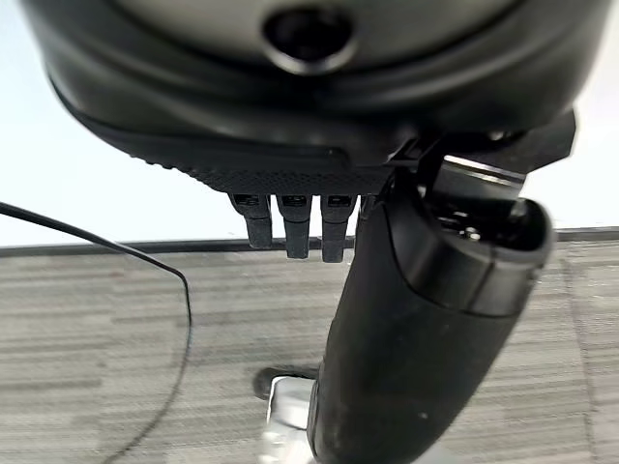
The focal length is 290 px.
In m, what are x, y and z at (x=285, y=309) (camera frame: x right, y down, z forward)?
(-0.091, 0.160, 0.705)

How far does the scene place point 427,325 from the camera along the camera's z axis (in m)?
0.07

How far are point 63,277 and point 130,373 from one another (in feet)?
1.00

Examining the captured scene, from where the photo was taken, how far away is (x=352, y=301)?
0.260 feet

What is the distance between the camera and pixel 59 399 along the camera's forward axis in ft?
2.07

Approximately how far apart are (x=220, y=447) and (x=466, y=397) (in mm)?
701

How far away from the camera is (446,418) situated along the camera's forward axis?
8.2cm

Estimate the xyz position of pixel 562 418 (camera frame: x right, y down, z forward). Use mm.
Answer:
(555, 406, 675)

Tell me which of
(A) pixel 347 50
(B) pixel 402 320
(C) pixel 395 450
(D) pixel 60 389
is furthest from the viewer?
(D) pixel 60 389

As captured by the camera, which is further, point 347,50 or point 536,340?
point 536,340

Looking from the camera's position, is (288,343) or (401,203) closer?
(401,203)

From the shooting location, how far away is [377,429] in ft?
0.30

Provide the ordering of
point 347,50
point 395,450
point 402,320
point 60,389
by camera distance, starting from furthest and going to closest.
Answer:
point 60,389
point 395,450
point 402,320
point 347,50

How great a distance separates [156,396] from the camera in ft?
2.09

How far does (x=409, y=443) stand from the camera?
9.1cm

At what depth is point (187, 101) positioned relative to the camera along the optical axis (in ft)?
0.17

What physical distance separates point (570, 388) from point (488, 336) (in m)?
0.90

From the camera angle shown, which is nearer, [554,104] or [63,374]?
[554,104]

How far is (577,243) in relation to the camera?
2.610 feet

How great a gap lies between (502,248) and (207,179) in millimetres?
73

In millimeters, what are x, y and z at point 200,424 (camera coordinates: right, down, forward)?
(-260, 384, 621)

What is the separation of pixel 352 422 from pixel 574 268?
0.94 m

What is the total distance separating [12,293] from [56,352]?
20.5 centimetres
